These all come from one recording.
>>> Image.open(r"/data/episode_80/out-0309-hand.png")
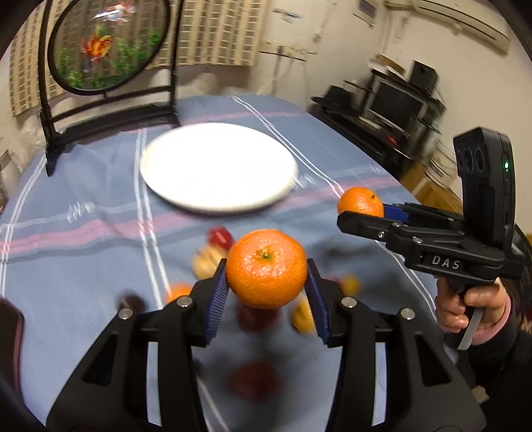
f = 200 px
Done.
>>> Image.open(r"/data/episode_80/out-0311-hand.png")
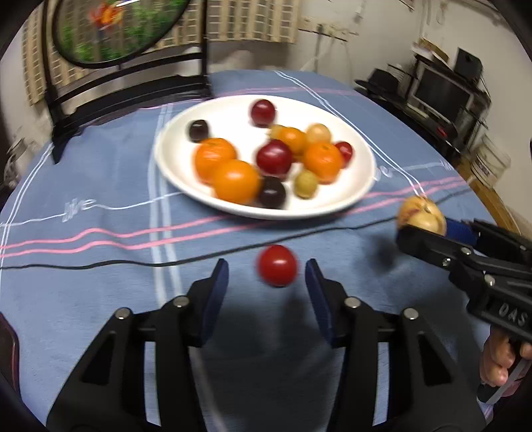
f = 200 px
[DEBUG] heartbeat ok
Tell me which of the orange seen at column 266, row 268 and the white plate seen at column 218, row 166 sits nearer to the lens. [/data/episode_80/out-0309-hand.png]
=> the orange
